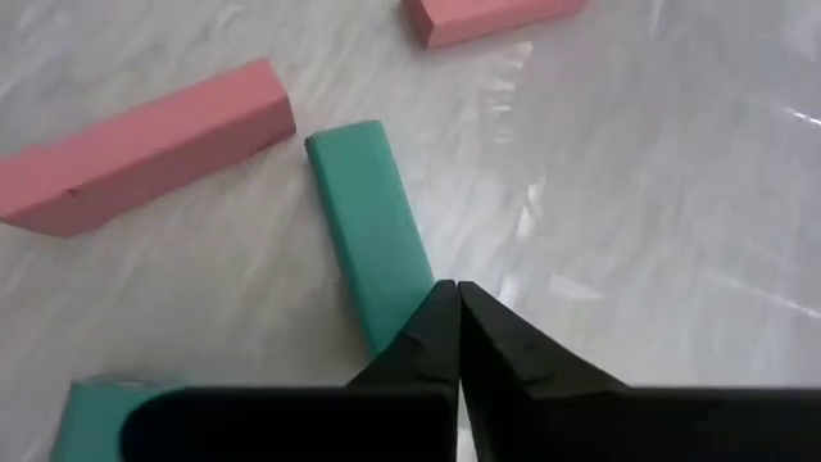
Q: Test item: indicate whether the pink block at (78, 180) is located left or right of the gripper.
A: Left.
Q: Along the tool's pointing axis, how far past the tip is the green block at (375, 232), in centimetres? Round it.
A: 1 cm.
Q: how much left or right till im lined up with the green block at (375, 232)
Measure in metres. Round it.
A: 0.02 m to the left.
